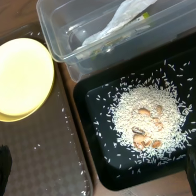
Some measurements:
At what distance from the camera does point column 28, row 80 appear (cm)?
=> Approximately 37.7 centimetres.
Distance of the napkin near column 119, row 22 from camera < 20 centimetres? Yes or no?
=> No.
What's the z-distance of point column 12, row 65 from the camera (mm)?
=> Approximately 396 millimetres.
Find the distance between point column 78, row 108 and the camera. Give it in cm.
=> Approximately 31.5 centimetres.
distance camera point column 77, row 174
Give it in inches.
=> Approximately 12.4 inches.
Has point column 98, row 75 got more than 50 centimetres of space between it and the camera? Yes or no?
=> No.
